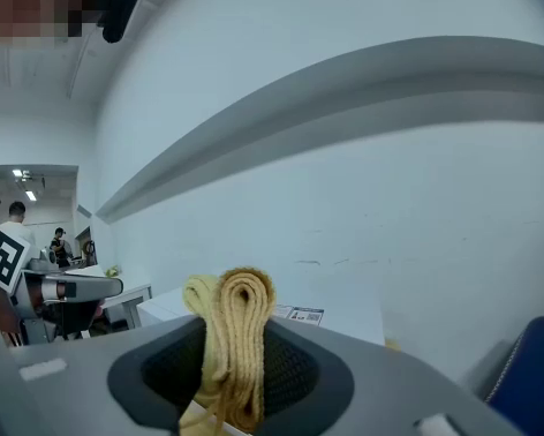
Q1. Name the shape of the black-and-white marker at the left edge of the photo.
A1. Square, tilted

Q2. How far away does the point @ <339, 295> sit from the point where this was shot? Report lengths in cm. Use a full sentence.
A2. The point @ <339, 295> lies at roughly 27.5 centimeters from the camera.

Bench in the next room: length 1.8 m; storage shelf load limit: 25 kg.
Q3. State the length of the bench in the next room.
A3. The bench in the next room is 1.8 m long.

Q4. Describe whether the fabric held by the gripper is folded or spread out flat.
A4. The fabric is folded over on itself.

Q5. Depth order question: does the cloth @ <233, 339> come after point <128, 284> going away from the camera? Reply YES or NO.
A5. NO

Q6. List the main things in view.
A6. Yellow cloth, black gripper fingers, white wall, white table, robot arm, people in the background

